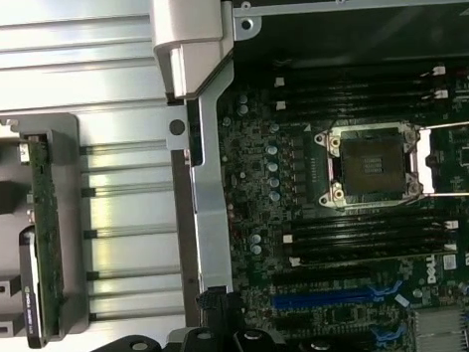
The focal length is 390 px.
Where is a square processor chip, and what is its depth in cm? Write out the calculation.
Pixel: (373, 162)
Edge pixels: (342, 167), (405, 164)
Span in pixels = sqrt((405 - 342)^2 + (167 - 164)^2) = 63 px
True span ≈ 5.8 cm
Distance = focal length * true span / span in pixels = 390 * 5.8 / 63 = 35.9 cm
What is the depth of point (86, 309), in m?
0.367
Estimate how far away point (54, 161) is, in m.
0.327
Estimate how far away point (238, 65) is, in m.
0.324
